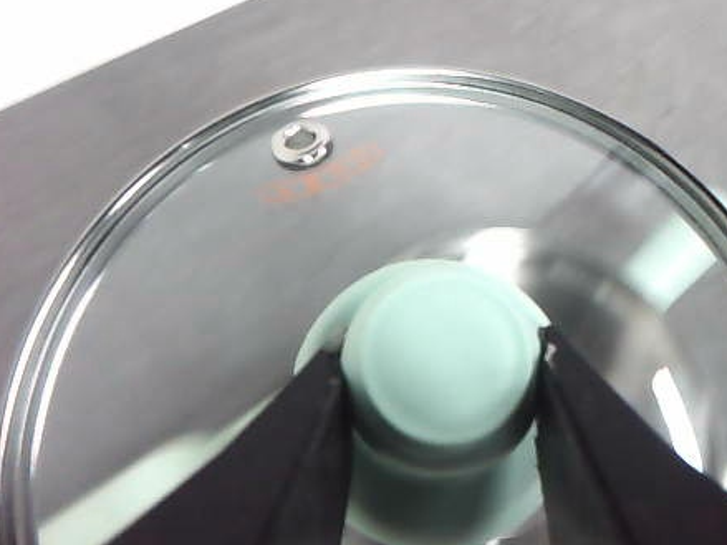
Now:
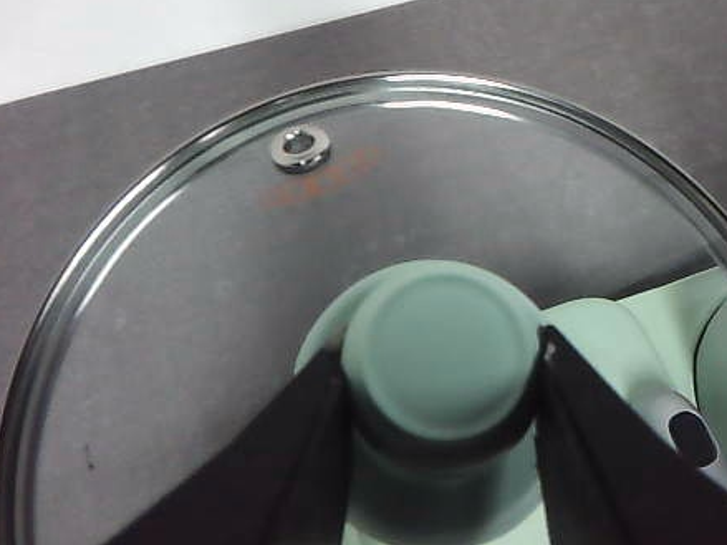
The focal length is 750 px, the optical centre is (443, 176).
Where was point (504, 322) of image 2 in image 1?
moved
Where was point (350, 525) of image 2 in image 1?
moved
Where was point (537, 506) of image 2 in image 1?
moved
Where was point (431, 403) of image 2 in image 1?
moved
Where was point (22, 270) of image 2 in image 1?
out of view
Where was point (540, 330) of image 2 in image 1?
on the gripper
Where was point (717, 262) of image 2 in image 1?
moved
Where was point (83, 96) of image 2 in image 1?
out of view
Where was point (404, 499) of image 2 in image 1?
moved
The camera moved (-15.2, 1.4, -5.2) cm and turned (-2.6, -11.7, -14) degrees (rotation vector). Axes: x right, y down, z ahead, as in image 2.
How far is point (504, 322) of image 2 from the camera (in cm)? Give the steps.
Same point in image 1: it moved, so can't triangulate
Estimated depth: about 11.1 cm
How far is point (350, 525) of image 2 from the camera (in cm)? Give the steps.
Same point in image 1: it moved, so can't triangulate
Estimated depth: about 12.0 cm
